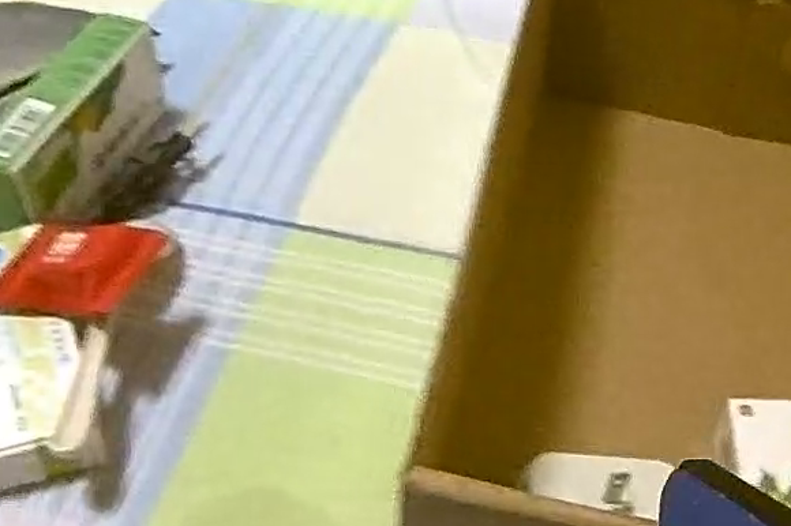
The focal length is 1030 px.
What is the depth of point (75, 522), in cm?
36.0
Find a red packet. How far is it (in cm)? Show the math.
Position in the image: (75, 273)
Endpoints: (76, 319), (78, 225)
Span in pixels = √((78 - 76)² + (319 - 225)²) = 94 px
Actual span ≈ 3.8 cm
Distance = focal length · actual span / span in pixels = 1030 · 3.8 / 94 = 41.6 cm
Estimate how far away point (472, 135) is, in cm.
51.8
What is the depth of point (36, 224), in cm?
44.9
